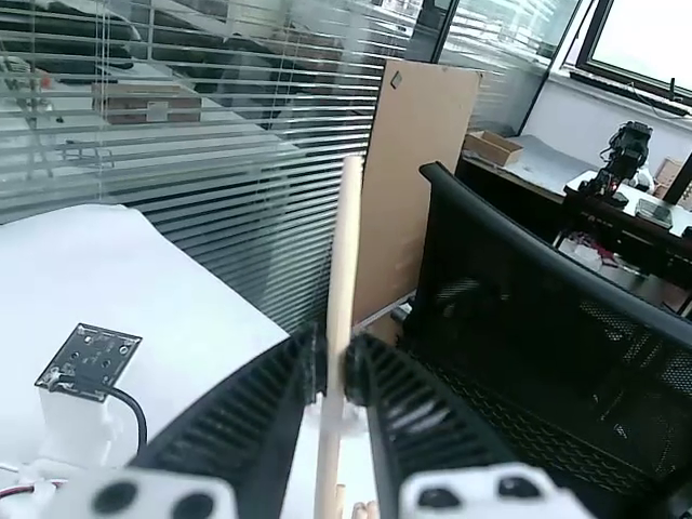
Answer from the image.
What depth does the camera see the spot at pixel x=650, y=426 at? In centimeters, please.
51.1
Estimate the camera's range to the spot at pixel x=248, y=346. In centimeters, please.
52.0
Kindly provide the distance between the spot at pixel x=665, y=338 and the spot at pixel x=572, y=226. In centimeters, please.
78.3
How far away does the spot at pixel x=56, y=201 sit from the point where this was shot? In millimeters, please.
658
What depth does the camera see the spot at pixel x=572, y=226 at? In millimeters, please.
1160
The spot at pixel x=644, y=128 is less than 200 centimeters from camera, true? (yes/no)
Yes
